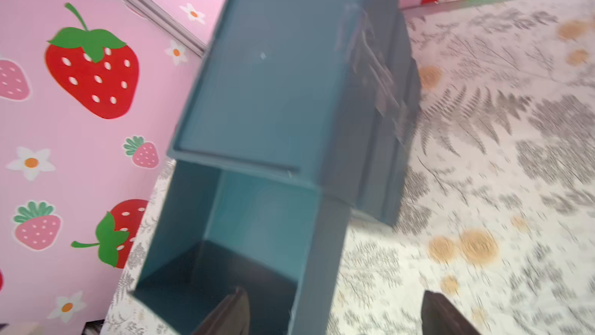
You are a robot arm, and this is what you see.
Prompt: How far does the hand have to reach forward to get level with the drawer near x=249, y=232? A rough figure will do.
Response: roughly 15 cm

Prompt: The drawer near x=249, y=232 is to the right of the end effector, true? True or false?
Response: false

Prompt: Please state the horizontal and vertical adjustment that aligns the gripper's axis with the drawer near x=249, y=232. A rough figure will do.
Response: 9 cm left; 9 cm down

